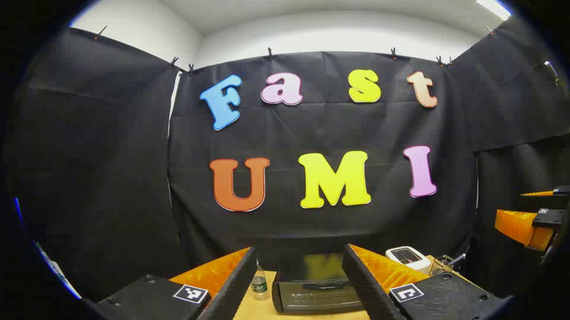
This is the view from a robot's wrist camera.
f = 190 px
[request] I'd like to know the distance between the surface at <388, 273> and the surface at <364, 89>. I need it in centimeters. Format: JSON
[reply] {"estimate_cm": 104.8}
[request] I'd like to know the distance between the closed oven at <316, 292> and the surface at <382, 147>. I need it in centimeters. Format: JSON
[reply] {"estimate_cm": 78.4}
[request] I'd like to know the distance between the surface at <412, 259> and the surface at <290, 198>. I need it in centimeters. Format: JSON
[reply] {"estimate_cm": 60.1}
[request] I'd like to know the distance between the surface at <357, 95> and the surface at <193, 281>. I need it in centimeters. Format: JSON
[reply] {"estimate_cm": 105.4}
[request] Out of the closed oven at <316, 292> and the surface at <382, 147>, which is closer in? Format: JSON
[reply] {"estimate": "closed oven at <316, 292>"}
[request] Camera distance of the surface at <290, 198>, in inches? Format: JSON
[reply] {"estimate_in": 34.1}
